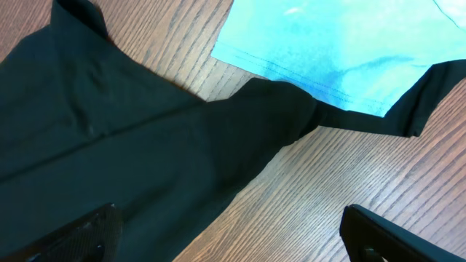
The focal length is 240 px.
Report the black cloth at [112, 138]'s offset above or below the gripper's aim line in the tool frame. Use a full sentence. The TCP, moving up or down in the end effector's frame to center on the black cloth at [112, 138], needs to go 50 millimetres down.
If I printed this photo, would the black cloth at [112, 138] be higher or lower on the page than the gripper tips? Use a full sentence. In the photo, the black cloth at [112, 138] appears higher than the gripper tips.
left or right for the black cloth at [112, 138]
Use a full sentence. From the hand's current position, the black cloth at [112, 138] is to the left.
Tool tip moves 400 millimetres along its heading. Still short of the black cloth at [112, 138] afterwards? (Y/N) N.
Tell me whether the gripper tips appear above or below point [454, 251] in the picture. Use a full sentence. The gripper tips appear above point [454, 251] in the picture.
